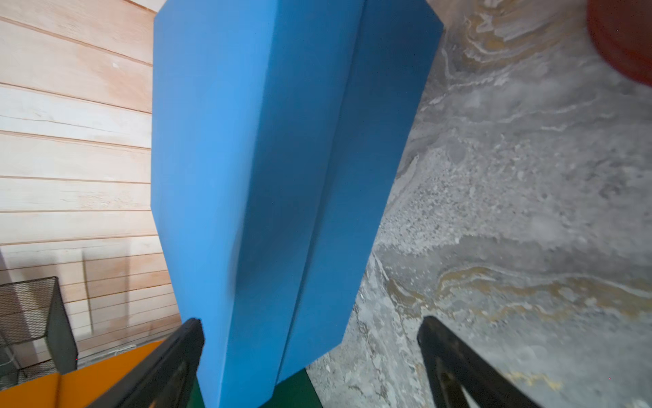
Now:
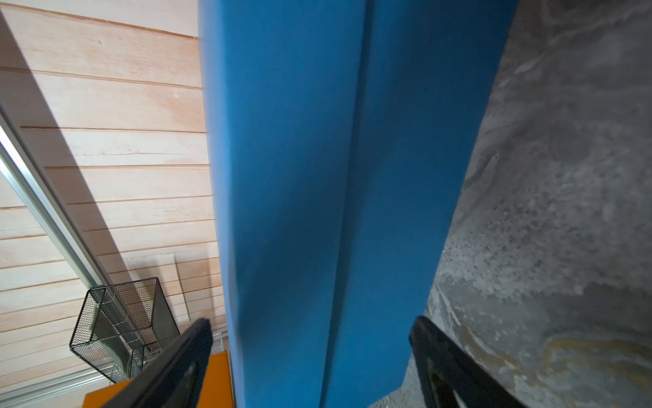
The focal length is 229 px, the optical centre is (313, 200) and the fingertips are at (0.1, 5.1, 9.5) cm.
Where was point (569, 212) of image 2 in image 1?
[454, 192]
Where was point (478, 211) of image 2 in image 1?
[404, 195]
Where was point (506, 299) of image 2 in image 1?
[418, 254]
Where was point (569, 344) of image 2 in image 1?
[451, 276]
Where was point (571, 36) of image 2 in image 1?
[459, 87]
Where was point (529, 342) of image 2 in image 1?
[430, 281]
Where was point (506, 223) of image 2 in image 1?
[420, 202]
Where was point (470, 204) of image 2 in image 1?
[399, 190]
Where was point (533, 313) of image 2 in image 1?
[433, 260]
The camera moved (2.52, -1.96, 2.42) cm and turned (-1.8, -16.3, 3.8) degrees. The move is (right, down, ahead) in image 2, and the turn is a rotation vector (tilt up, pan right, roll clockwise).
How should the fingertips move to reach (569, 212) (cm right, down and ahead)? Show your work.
Same point in image 1: (454, 192)
Lens distortion: small
Without the rotation = (454, 192) rotated by (1.8, 16.3, -3.8) degrees = (566, 167)
Parallax in y = 167 - 212 = -45 px
Pixels from centre = 167 - 200 = -33 px
Depth = (focal length * move down - pixels from centre * move ahead) / parallax = (229 * (-1.96) - (-33) * 2.42) / (-45) = (-448.84 - (-79.86)) / (-45) = -368.98 / (-45) = 8.2 cm
Right of the camera = (x - centre x) * depth / focal length = (569 - 313) * 8.2 / 229 = 9.2 cm
Down from the camera = (y - centre y) * depth / focal length = (212 - 200) * 8.2 / 229 = 0.4 cm
From the fingertips = (right, down, depth) - fingertips = (9.2, 0.4, 8.2) - (0.1, 5.1, 9.5) = (9.1, -4.7, -1.3) cm
Between the fingers? no
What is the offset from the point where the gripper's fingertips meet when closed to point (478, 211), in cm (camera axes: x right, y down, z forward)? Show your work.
Same point in image 1: (404, 195)
Lens distortion: small
Without the rotation = (404, 195) rotated by (1.8, 16.3, -3.8) degrees = (491, 177)
Parallax in y = 177 - 211 = -34 px
Pixels from centre = 177 - 200 = -23 px
Depth = (focal length * move down - pixels from centre * move ahead) / parallax = (229 * (-1.96) - (-23) * 2.42) / (-34) = (-448.84 - (-55.66)) / (-34) = -393.18 / (-34) = 11.6 cm
Right of the camera = (x - centre x) * depth / focal length = (478 - 313) * 11.6 / 229 = 8.4 cm
Down from the camera = (y - centre y) * depth / focal length = (211 - 200) * 11.6 / 229 = 0.6 cm
From the fingertips = (right, down, depth) - fingertips = (8.4, 0.6, 11.6) - (0.1, 5.1, 9.5) = (8.3, -4.5, 2.1) cm
Between the fingers? no
